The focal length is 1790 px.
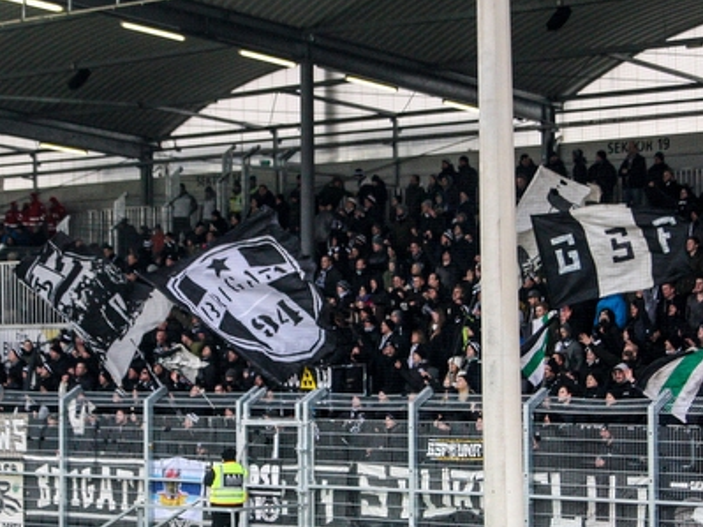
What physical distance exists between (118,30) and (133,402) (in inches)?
528

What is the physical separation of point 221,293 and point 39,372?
5.50m

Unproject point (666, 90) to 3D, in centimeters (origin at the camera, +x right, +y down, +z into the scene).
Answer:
(661, -362, 3760)

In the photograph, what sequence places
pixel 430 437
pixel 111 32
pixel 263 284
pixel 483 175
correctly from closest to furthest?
1. pixel 483 175
2. pixel 430 437
3. pixel 263 284
4. pixel 111 32

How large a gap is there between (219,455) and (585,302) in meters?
6.08

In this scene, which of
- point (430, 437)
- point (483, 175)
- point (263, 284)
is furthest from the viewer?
point (263, 284)

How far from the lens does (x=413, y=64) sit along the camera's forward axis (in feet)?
122

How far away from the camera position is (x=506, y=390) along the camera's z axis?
17502 millimetres

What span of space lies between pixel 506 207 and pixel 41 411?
11.0 m

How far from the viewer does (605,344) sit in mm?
23805

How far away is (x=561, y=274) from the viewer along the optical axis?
26587 mm

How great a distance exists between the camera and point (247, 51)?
3368 centimetres

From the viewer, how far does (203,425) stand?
24.2 m

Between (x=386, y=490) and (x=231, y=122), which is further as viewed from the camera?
(x=231, y=122)

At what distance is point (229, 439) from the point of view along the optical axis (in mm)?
23968

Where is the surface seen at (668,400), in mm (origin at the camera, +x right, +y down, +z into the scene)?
(3595, 1558, 20376)

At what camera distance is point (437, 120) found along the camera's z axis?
40.5m

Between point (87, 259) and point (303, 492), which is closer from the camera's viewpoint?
point (303, 492)

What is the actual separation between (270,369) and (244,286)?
150 cm

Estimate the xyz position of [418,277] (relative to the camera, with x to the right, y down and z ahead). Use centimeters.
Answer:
(109, 23, 2919)

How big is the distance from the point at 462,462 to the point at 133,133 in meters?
24.6

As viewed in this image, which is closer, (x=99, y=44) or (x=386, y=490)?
(x=386, y=490)

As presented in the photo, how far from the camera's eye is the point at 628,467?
67.0ft
